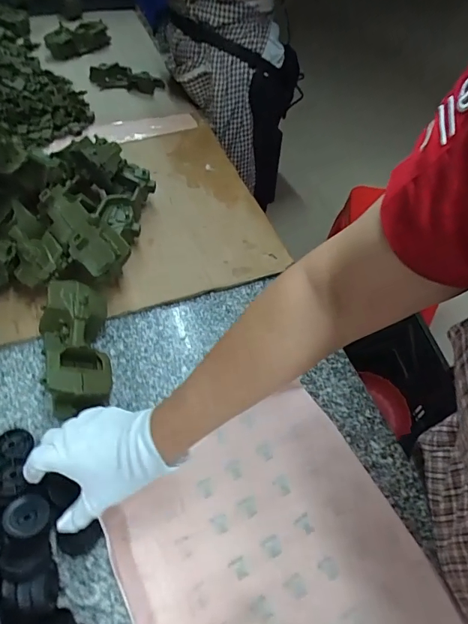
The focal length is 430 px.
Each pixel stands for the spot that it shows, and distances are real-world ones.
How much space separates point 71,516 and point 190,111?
920mm

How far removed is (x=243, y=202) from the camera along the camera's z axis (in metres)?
0.811

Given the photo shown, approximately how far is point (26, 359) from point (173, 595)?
0.359 meters

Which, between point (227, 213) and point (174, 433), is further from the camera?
point (227, 213)

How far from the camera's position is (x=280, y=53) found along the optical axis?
995mm

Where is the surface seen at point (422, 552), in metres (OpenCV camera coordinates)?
(0.202, 0.258, 0.464)

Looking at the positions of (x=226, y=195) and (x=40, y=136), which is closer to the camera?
(x=226, y=195)

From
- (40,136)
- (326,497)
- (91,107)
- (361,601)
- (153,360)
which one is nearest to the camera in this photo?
(361,601)

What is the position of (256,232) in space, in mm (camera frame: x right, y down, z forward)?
(40, -140, 756)

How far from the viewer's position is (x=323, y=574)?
1.467ft

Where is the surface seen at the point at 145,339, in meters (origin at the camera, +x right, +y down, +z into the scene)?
(-0.128, 0.040, 0.627)

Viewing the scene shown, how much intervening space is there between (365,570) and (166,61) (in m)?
1.111

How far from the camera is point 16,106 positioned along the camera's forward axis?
0.941 m

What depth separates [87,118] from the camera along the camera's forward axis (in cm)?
100.7

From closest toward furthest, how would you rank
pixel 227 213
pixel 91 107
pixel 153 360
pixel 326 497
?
pixel 326 497, pixel 153 360, pixel 227 213, pixel 91 107

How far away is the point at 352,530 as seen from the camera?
0.474 metres

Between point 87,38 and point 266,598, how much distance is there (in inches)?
58.19

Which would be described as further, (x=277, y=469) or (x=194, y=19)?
(x=194, y=19)

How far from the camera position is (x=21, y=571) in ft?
1.312

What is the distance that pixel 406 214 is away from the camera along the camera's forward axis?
0.250 m

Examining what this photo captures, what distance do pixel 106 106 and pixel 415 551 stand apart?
1093 millimetres

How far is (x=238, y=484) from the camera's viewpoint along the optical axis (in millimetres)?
500

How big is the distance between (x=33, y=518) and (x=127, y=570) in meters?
0.109
